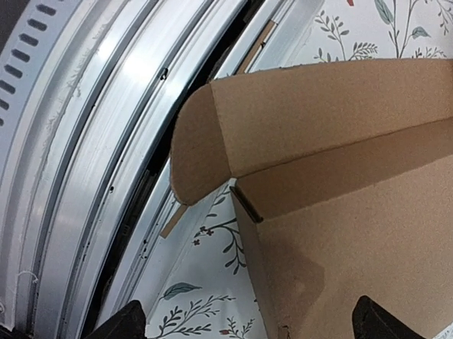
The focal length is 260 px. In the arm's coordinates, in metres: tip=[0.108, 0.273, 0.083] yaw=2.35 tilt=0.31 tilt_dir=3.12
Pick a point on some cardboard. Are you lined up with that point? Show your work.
Cardboard: pixel (327, 246)
Where the gripper would land: (221, 239)
Offset right in the image: about 0.037 m
Offset up in the image: about 0.021 m (as if seen from straight overhead; perspective puts the point's pixel below the landing spot)
Image right, in the arm's axes = (cos(yaw), sin(yaw)) = (cos(2.35), sin(2.35)) = (-0.703, 0.711)
Image up, in the arm's axes = (-sin(yaw), cos(yaw)) = (-0.711, -0.703)
Move = offset right * image right + offset up * image up = 0.037 * (-0.703, 0.711) + 0.021 * (-0.711, -0.703) = (-0.041, 0.012) m
Target = tip + move = (0.108, 0.273) + (-0.041, 0.012) = (0.067, 0.285) m
Length of the move = sqrt((-0.041)^2 + 0.012^2) = 0.043 m
Lined up (within 0.02 m)? 0.043 >= 0.02, so no
